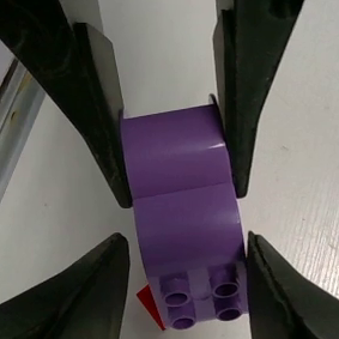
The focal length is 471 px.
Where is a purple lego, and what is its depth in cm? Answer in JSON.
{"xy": [182, 211], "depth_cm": 14.5}
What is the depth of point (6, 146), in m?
0.385
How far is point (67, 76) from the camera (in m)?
0.118
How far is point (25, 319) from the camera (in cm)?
8.1
